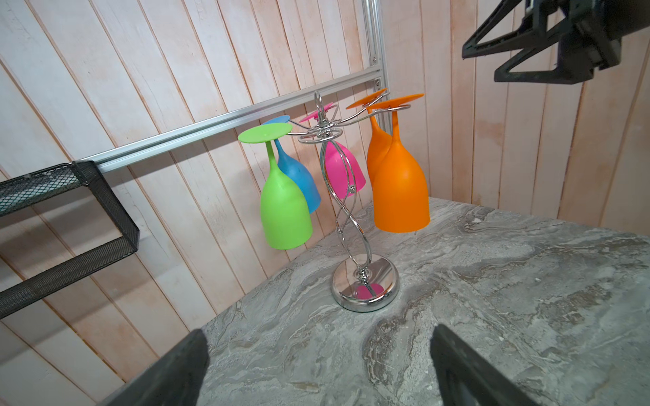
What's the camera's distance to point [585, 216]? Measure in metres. Approx. 0.518 m.
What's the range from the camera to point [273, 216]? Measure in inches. Approx. 13.8 in.
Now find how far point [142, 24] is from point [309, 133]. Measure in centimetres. Approx. 37.0 cm.
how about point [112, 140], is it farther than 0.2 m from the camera Yep.
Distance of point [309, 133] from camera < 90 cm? Yep.
